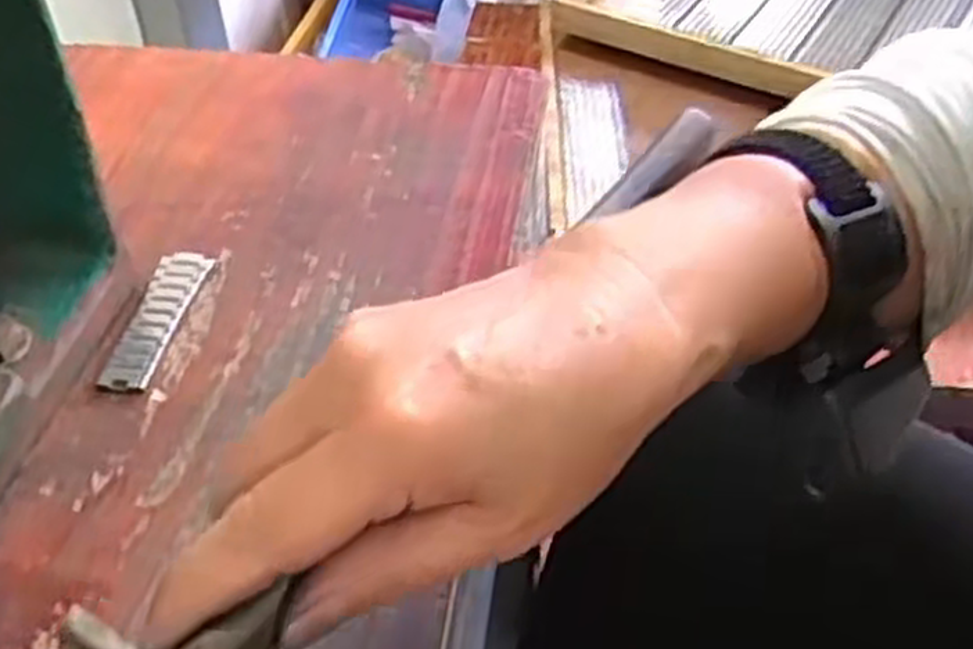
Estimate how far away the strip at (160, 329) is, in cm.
41.6
